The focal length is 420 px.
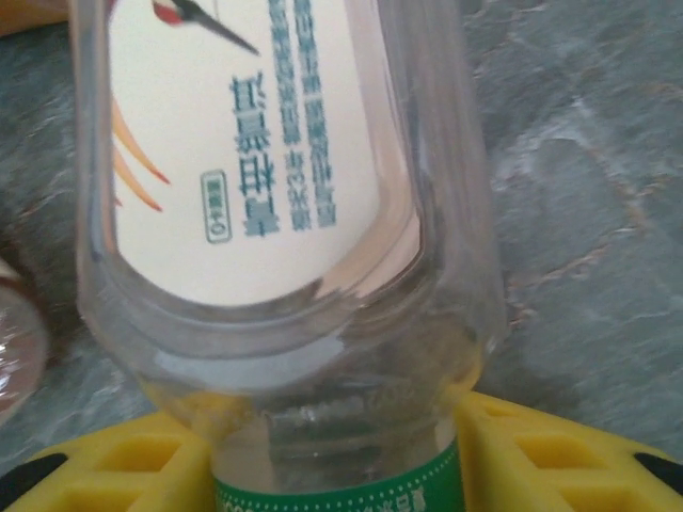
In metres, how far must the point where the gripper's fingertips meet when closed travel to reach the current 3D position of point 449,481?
0.030

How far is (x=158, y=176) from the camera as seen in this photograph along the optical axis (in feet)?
0.216

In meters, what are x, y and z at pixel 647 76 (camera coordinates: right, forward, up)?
(0.065, 0.089, 0.038)

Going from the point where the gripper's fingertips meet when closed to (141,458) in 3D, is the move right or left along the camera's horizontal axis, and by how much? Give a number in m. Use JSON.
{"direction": "left", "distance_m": 0.036}

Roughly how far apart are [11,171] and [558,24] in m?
0.163

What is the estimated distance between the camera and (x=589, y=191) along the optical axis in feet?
0.296

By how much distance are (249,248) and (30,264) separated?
4.13 inches

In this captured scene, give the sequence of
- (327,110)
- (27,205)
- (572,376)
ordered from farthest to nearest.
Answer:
(27,205), (572,376), (327,110)

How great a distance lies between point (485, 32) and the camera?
0.099 meters

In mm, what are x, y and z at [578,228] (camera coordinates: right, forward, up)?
(51, 90, 5)

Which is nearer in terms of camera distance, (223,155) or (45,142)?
(223,155)

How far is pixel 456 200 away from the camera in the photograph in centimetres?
9.7

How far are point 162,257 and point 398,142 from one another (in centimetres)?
4.1

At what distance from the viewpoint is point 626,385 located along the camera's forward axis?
0.086 m

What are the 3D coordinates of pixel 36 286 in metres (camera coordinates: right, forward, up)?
(-0.095, 0.126, -0.010)

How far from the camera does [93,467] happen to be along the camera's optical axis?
0.061m

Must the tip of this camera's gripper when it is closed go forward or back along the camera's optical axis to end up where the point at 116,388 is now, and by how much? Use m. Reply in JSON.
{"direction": "forward", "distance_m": 0.023}

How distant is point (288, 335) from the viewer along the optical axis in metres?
0.064

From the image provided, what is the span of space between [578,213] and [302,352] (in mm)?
68

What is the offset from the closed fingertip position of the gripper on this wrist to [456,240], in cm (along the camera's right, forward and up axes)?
(2.5, 0.3, 3.8)

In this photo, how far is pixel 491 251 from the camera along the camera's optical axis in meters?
0.094

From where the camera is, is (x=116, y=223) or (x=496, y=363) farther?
(x=496, y=363)

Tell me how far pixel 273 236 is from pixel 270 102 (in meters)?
0.021

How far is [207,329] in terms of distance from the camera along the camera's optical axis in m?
0.064

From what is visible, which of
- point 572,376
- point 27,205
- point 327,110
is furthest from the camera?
point 27,205

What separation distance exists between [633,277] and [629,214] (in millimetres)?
13

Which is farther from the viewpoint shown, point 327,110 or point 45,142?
point 45,142
